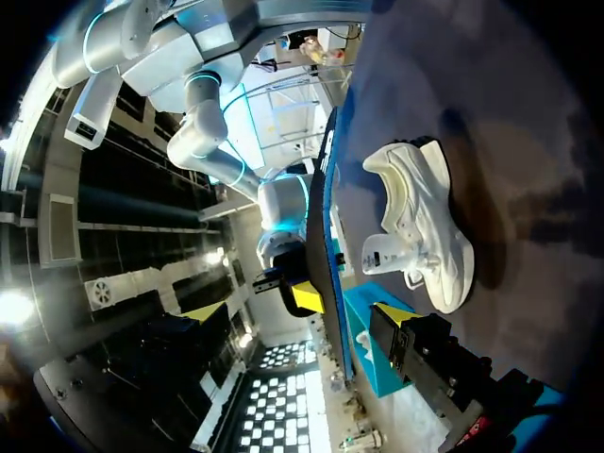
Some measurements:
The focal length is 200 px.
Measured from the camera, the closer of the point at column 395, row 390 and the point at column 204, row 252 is the point at column 395, row 390.
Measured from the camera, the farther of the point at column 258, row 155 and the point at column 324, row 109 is the point at column 324, row 109.
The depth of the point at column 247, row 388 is 19.8 feet.
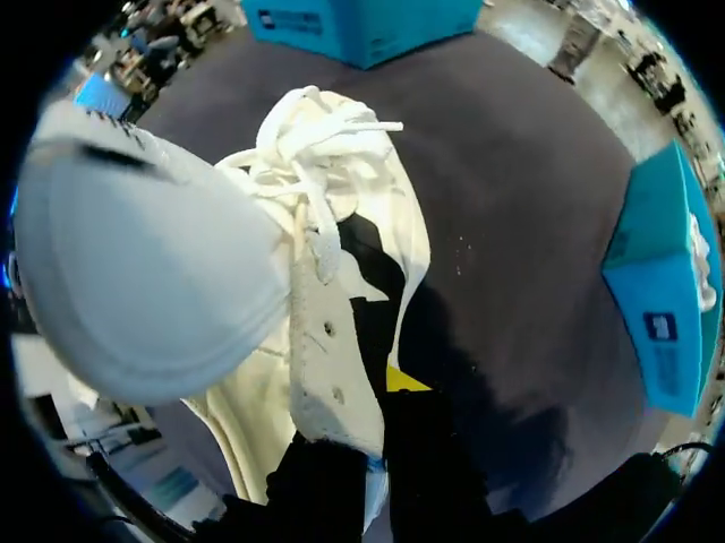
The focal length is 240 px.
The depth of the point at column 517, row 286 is 0.7 feet.
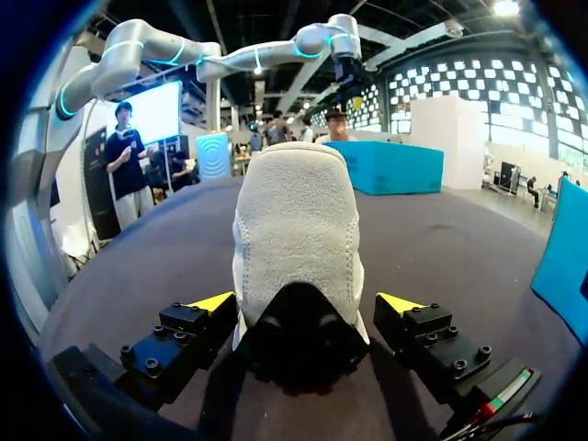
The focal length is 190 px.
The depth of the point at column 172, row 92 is 4.1 feet.
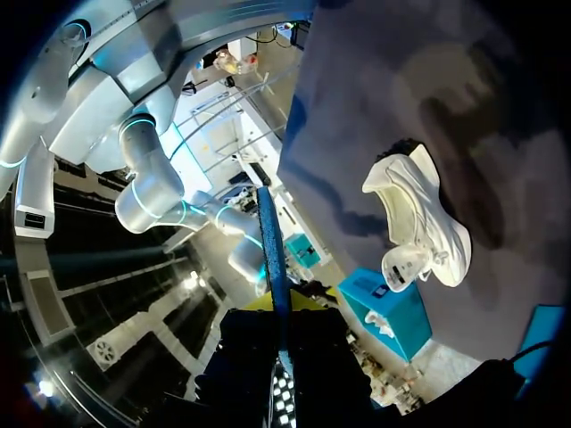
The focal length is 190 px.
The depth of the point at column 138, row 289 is 13.3 feet.
